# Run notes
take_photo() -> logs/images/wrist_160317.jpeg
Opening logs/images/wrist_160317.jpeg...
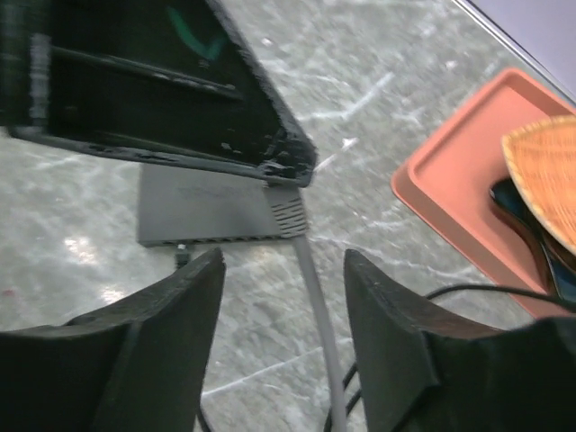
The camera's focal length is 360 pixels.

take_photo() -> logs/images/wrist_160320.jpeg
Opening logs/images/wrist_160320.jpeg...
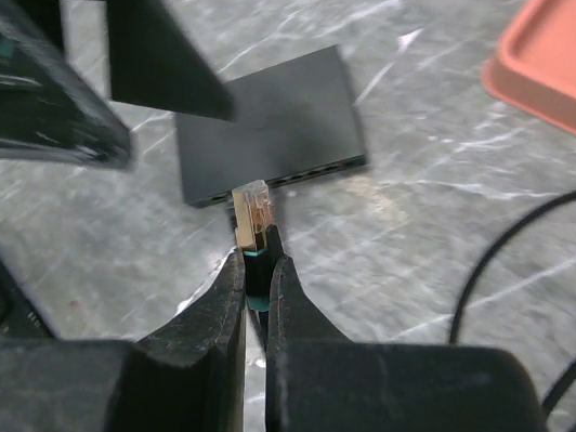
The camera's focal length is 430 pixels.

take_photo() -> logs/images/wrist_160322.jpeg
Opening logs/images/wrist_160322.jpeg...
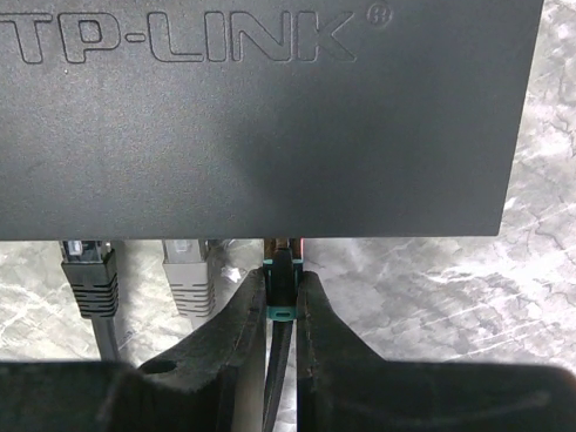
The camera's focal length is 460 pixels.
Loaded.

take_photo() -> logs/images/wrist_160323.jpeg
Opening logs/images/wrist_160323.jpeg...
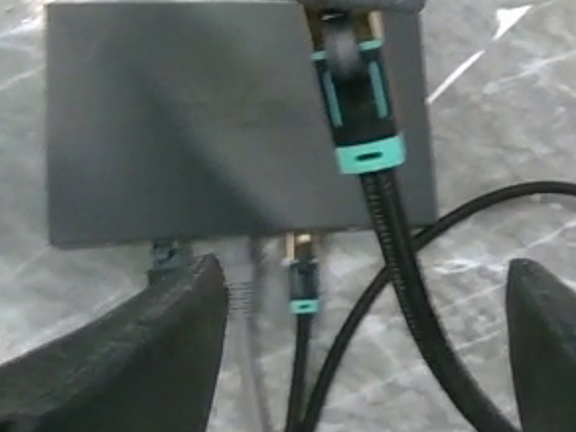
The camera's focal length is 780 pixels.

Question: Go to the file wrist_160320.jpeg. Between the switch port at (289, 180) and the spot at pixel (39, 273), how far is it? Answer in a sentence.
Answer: From the spot at pixel (39, 273) to the switch port at (289, 180) it is 28.8 centimetres.

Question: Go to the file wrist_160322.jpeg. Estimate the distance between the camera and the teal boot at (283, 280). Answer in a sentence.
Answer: The range from the camera to the teal boot at (283, 280) is 13.1 centimetres.

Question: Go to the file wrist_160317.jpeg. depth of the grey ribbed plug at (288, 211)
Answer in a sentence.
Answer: The grey ribbed plug at (288, 211) appears at a camera distance of 12.8 centimetres.

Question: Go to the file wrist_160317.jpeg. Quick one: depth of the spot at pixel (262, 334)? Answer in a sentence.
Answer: The spot at pixel (262, 334) lies at roughly 35.8 centimetres from the camera.

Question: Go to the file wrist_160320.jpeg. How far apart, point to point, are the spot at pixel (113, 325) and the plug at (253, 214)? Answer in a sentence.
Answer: The spot at pixel (113, 325) and the plug at (253, 214) are 31.5 centimetres apart.

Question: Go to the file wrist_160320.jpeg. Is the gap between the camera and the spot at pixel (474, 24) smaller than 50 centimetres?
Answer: yes

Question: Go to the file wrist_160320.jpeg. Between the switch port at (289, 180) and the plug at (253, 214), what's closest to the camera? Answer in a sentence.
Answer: Of the two, the switch port at (289, 180) and the plug at (253, 214), the one nearest the camera is the plug.

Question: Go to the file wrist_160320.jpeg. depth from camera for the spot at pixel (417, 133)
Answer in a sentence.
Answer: From the lens, the spot at pixel (417, 133) is about 34.1 centimetres away.

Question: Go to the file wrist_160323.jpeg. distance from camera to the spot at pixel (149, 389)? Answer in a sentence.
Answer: Along the camera's viewing axis, the spot at pixel (149, 389) is 10.5 centimetres out.

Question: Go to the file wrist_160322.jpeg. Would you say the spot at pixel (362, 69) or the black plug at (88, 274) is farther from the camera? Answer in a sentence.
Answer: Comparing the black plug at (88, 274) and the spot at pixel (362, 69), the more distant object is the black plug at (88, 274).

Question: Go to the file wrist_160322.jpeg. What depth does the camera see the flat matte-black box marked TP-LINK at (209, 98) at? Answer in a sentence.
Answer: The camera is separated from the flat matte-black box marked TP-LINK at (209, 98) by 10.9 centimetres.

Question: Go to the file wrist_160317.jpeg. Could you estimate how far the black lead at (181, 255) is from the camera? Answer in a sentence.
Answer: The range from the camera to the black lead at (181, 255) is 35.9 centimetres.

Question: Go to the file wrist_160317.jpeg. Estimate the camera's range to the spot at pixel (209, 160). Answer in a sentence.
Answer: Relative to the camera, the spot at pixel (209, 160) sits at a depth of 11.1 centimetres.

